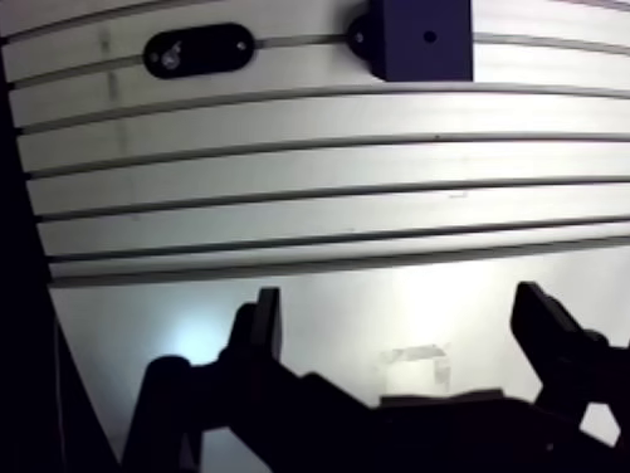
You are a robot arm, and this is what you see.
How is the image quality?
It's a bit soft and low in resolution, with bright glare and very dark shadows.
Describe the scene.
A pale, slotted metal surface fills most of the view, with a smooth light area nearer the camera. A dark block-like part and a flat, rounded black plate sit on the slotted section. Dark gripper fingers reach in from the bottom of the photo.
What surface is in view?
A pale metal work surface with long parallel grooves and a smooth section in front.
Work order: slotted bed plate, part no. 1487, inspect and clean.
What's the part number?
Part no. 1487
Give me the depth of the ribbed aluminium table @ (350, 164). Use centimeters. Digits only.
46.7
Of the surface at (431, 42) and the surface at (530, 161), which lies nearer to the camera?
surface at (431, 42)
